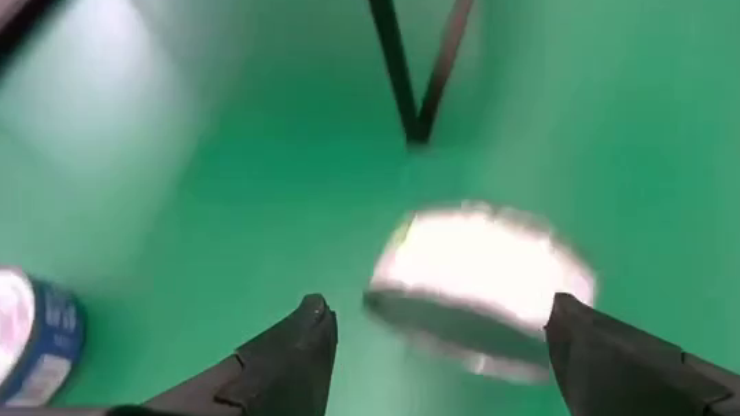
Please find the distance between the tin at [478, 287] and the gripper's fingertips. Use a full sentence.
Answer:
From the end effector fingertips to the tin at [478, 287] it is 3.1 cm.
